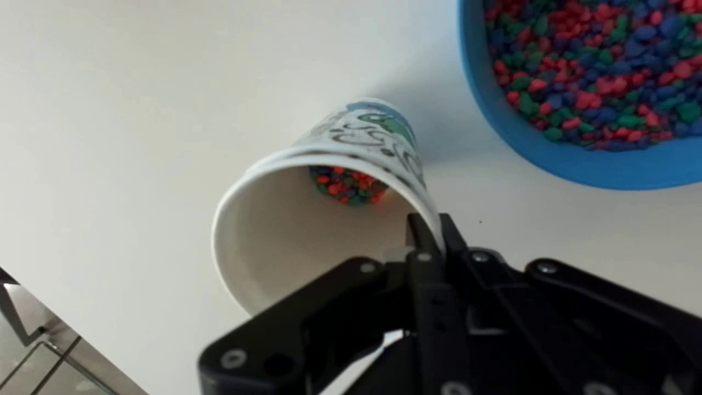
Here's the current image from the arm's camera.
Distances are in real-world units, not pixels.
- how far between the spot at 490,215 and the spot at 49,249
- 14.4 inches
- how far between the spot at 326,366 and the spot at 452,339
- 1.5 inches
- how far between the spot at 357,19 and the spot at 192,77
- 4.5 inches
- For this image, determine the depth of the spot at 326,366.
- 4.1 inches
